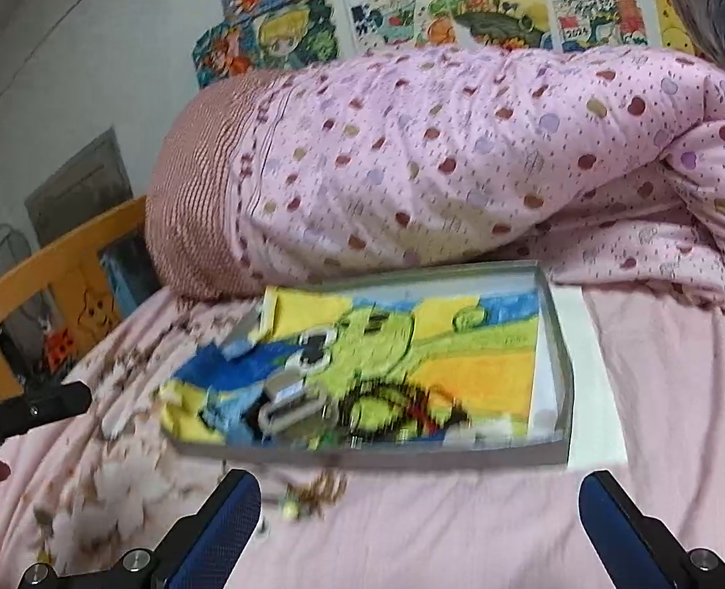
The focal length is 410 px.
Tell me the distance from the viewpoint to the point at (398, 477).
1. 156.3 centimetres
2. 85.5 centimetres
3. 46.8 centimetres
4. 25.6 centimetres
4
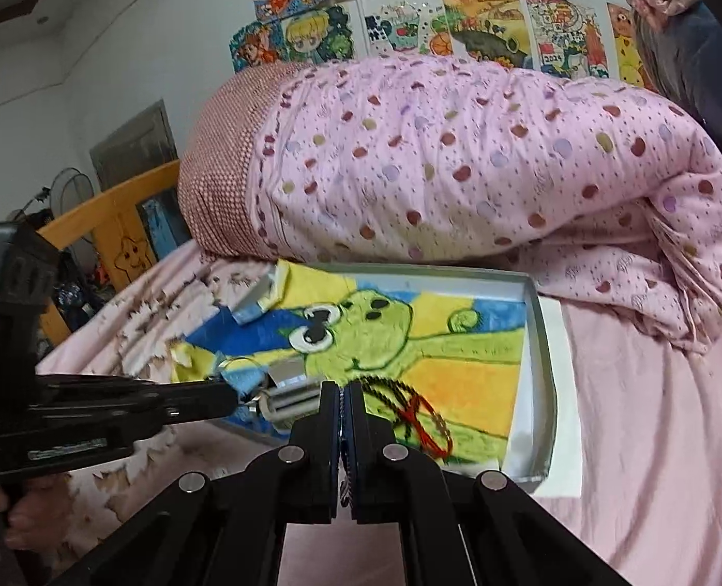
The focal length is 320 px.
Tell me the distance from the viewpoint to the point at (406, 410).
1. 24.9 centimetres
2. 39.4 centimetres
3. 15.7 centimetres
1
